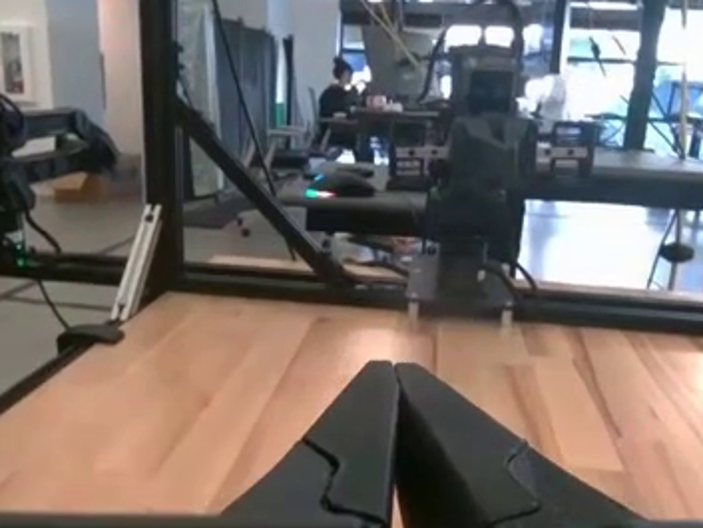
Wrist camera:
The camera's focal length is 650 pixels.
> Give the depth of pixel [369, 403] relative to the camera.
About 8.6 centimetres
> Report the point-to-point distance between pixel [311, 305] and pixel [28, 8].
About 479.0 centimetres
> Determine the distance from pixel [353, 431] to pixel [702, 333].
About 77.0 centimetres
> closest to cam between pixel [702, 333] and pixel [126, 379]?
Pixel [126, 379]
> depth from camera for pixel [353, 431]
About 7.7 centimetres
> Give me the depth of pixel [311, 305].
About 77.5 centimetres
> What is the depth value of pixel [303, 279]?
About 81.4 centimetres
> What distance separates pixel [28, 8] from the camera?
About 456.9 centimetres
